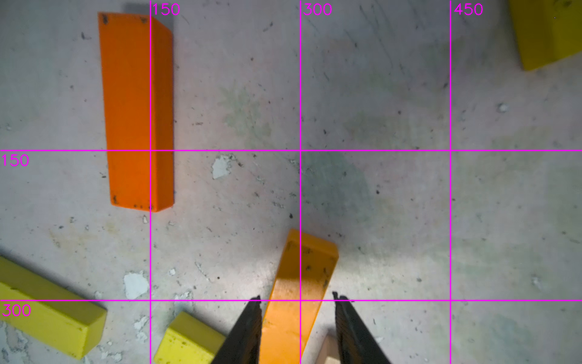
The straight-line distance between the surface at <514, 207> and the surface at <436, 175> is 4.0 centimetres.
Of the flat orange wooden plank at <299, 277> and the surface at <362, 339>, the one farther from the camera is the flat orange wooden plank at <299, 277>.
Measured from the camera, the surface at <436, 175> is 10.4 centimetres away.
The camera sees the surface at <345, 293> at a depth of 12.1 centimetres.
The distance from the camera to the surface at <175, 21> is 10.6 centimetres.
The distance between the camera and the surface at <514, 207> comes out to 10.2 centimetres.
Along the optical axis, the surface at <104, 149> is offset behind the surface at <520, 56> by 3.6 centimetres.
